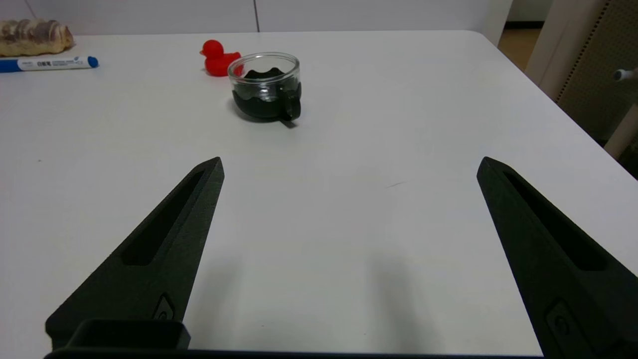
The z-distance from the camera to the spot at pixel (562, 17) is 115.3 centimeters.
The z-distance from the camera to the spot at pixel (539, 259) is 9.5 centimeters.
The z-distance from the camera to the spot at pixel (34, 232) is 26.3 centimeters.
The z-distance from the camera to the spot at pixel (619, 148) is 113.2 centimeters.
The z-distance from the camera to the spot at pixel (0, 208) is 28.4 centimeters.
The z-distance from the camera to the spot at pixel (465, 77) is 47.1 centimeters.
